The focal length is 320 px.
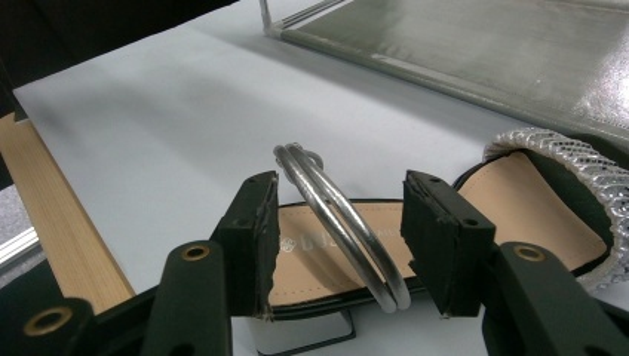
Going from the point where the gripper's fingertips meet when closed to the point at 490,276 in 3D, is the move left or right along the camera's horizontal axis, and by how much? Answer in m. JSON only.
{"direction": "right", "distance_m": 0.029}

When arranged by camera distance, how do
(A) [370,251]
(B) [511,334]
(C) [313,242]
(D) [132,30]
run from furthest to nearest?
(D) [132,30] → (C) [313,242] → (A) [370,251] → (B) [511,334]

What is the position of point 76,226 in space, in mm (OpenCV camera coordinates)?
(-193, 40, 260)

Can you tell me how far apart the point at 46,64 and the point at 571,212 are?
139.3 cm

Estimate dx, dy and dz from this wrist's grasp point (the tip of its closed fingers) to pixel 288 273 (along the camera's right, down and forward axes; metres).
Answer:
(-0.019, 0.033, 0.019)

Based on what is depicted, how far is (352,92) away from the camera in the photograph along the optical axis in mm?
311

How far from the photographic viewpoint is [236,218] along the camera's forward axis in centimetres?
7.5

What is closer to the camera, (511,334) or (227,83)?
(511,334)

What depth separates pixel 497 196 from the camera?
187 millimetres

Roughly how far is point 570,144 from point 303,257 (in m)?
0.151

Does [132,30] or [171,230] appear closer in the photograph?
[171,230]

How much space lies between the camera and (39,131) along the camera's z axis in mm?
335

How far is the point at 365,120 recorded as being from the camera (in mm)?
279

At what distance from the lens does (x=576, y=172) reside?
0.150m

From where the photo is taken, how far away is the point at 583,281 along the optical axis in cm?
14.7

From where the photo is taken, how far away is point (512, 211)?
178mm

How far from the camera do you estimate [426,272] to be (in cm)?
8.7

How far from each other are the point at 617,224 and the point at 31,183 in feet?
1.422

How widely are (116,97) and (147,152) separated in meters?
0.126

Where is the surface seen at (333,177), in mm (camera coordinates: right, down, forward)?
(14, 0, 238)

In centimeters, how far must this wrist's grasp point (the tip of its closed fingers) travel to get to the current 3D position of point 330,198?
0.5

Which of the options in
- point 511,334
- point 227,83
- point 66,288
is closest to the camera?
point 511,334

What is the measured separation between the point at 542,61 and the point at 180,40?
436 mm

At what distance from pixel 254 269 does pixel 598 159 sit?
17.7 cm

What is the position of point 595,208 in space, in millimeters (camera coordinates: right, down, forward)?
(151, 17, 172)

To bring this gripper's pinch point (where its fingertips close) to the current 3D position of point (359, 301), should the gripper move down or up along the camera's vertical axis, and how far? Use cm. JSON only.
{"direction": "down", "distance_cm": 4.3}

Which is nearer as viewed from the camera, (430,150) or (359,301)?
(359,301)
